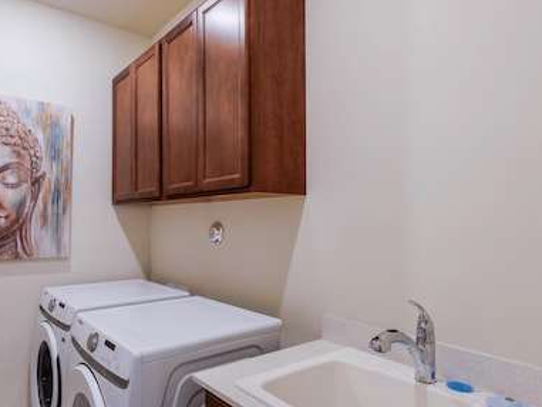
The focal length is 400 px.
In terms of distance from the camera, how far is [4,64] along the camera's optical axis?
6.95 ft

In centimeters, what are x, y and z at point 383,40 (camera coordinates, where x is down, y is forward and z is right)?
(-58, 144, 38)

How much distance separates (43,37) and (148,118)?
94 centimetres

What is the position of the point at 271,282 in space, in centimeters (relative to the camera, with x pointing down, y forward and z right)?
(36, 186, -1)

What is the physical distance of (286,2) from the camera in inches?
63.3

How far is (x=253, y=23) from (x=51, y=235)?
172cm

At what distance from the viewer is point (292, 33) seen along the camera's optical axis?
163cm

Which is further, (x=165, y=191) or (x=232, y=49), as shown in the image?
(x=165, y=191)

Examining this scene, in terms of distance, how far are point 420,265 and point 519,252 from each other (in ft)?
0.90

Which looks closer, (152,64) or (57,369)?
(57,369)

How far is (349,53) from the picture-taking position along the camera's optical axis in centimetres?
154

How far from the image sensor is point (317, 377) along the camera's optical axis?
134 cm

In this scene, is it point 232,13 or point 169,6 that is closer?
point 232,13

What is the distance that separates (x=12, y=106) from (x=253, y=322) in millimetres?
1820

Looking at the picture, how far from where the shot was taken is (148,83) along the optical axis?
212cm

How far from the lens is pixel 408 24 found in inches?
54.1

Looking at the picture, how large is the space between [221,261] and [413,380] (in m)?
1.15

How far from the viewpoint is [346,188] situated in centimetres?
155

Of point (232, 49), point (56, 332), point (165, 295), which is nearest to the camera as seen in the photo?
point (232, 49)

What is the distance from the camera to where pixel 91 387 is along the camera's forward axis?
1327 mm

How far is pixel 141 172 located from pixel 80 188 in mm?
554

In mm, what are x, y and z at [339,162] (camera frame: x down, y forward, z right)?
(-159, 1570, 250)

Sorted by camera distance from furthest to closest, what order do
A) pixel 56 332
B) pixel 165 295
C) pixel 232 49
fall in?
pixel 165 295 > pixel 56 332 > pixel 232 49
